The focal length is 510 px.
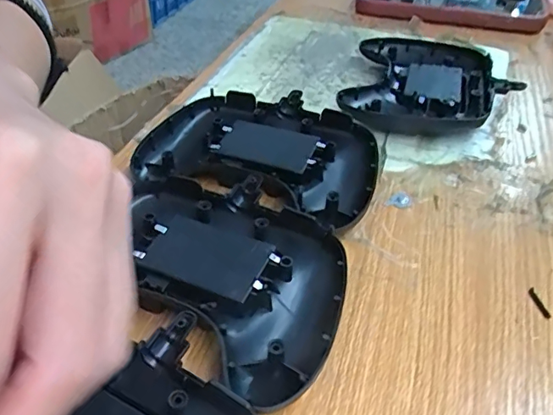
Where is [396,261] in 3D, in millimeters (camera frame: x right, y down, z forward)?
(55, 25, 239)

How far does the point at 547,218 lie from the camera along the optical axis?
26.6 centimetres

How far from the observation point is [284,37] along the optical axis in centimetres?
44.0

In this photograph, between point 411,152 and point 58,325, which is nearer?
point 58,325

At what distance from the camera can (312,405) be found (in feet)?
0.595

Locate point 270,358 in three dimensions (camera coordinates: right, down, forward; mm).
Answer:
(-2, 55, 186)

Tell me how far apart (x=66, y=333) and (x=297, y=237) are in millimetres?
134

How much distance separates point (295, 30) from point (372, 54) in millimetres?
95

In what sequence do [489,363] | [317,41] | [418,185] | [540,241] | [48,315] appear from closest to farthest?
1. [48,315]
2. [489,363]
3. [540,241]
4. [418,185]
5. [317,41]

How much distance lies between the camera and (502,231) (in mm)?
259

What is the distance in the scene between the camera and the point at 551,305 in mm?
221

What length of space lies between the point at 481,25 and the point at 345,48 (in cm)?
14.0

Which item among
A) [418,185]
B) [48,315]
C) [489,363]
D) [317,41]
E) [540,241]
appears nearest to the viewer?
[48,315]

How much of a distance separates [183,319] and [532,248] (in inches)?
6.67

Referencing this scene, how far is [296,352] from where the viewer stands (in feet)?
0.607

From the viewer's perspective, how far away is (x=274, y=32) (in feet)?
1.478

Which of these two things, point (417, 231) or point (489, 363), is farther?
point (417, 231)

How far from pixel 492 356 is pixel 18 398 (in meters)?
0.168

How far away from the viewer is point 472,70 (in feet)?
1.189

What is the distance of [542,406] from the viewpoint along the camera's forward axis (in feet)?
0.605

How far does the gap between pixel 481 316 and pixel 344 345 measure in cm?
6.0

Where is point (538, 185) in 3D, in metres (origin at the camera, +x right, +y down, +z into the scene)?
(0.142, -0.012, 0.288)

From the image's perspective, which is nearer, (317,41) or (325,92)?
(325,92)
